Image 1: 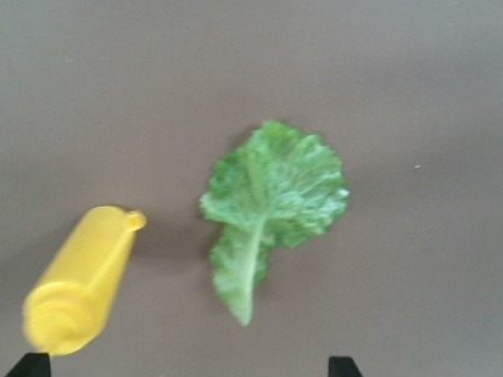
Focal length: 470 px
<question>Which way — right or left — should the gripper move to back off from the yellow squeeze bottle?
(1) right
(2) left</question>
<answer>(1)</answer>
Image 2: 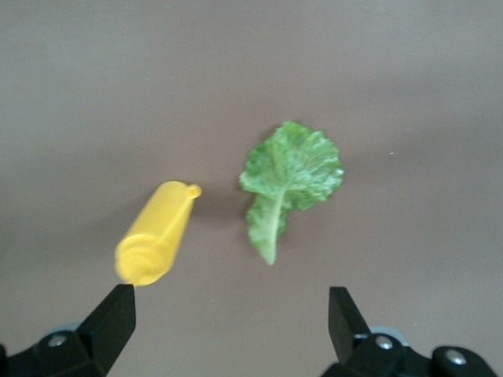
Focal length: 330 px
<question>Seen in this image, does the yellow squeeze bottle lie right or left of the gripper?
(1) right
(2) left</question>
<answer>(2)</answer>
